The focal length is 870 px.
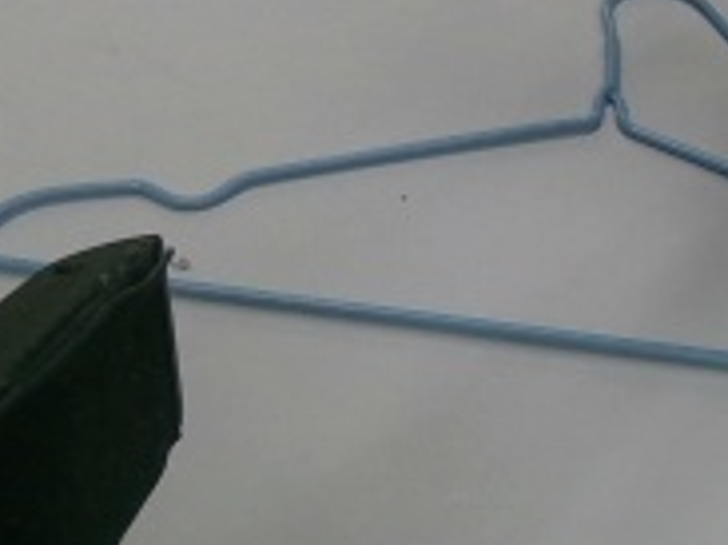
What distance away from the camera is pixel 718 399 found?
23.6 centimetres

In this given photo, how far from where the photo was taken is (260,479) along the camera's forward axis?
0.761 feet

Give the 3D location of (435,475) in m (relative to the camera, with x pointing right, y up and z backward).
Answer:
(0.019, -0.053, -0.229)

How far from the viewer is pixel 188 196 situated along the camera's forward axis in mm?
295

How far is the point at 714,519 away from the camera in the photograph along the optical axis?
0.707ft

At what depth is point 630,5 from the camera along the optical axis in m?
0.357

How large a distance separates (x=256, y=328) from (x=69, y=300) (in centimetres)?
18.0

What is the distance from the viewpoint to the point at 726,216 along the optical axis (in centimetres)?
27.9

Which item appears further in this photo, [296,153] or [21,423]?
[296,153]

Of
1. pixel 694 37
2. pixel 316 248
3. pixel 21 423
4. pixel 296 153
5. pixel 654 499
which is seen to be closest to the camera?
pixel 21 423

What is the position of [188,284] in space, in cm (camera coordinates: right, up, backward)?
(-5.2, -0.3, -27.2)

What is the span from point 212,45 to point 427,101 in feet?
0.303

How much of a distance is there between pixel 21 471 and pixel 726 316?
0.229 m

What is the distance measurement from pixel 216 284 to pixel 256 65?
0.110 m

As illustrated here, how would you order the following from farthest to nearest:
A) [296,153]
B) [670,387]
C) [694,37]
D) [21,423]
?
1. [694,37]
2. [296,153]
3. [670,387]
4. [21,423]

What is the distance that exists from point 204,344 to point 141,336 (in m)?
0.174

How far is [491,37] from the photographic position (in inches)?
13.68

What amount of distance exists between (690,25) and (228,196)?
0.205 meters

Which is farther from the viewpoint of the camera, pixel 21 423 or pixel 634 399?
pixel 634 399

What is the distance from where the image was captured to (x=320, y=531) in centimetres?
22.2

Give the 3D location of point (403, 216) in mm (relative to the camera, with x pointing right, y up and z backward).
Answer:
(14, 19, -288)

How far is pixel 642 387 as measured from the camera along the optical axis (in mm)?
241

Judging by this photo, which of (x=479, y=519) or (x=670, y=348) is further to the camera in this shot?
(x=670, y=348)
